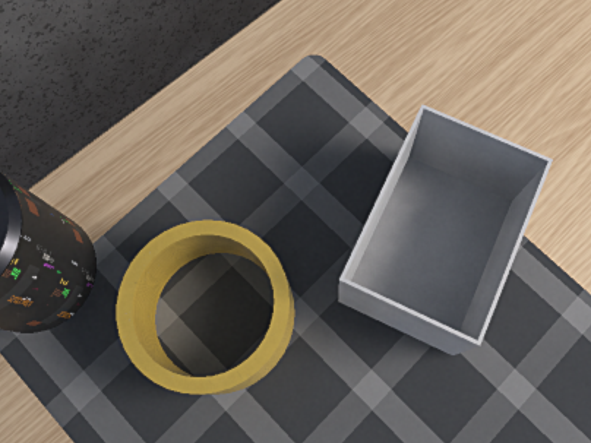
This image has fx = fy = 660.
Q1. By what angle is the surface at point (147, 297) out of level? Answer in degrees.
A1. 90 deg

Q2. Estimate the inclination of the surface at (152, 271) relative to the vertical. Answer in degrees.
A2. 1 deg

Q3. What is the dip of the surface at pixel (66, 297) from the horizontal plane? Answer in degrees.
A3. 90 deg

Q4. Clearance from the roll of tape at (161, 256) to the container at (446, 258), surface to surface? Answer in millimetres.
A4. 27 millimetres

